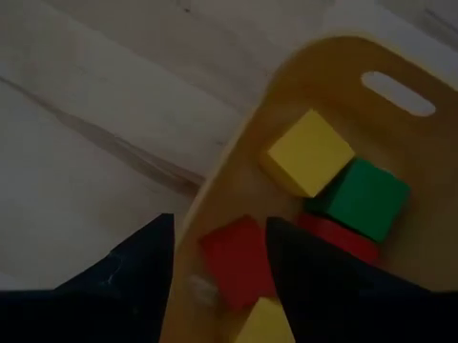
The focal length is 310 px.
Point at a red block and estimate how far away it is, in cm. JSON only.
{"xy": [234, 259], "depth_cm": 14.6}
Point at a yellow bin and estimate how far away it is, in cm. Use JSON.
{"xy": [334, 86], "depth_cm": 14.0}
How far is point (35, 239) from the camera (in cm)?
16.8
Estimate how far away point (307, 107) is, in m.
0.154
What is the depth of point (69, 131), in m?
0.167
